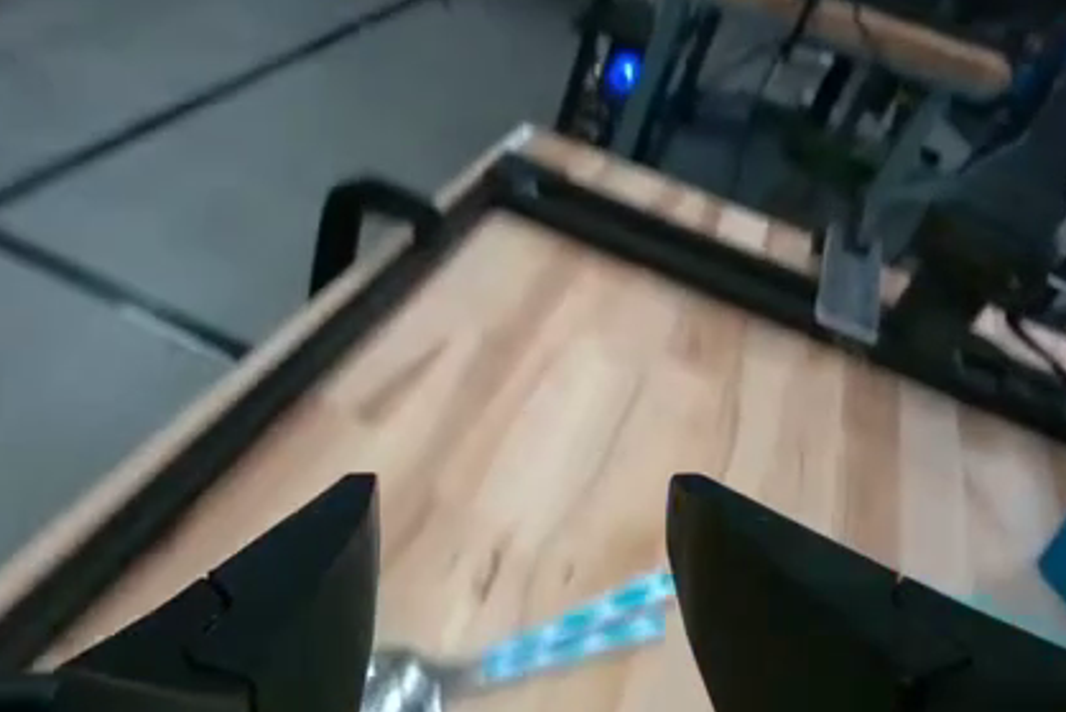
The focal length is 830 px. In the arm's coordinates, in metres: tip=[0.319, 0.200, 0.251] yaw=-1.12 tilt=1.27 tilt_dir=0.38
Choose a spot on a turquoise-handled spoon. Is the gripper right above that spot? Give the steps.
Turquoise-handled spoon: pixel (516, 652)
Going straight down, the gripper lands: below the picture
Error right in the picture ≈ 0.070 m
Error up in the picture ≈ 0.146 m
Picture right, in the arm's axes = (cos(yaw), sin(yaw)) = (cos(-1.12), sin(-1.12)) = (0.436, -0.900)
Picture up, in the arm's axes = (-sin(yaw), cos(yaw)) = (0.900, 0.436)
Move = error right · picture right + error up · picture up = 0.070 · (0.436, -0.900) + 0.146 · (0.900, 0.436) = (0.162, 0.001) m
New position = tip + move = (0.319, 0.200) + (0.162, 0.001) = (0.481, 0.201) m
Distance to move = √(0.162² + 0.001²) = 0.162 m
Lined up (within 0.02 m)? 0.162 ≥ 0.02, so no
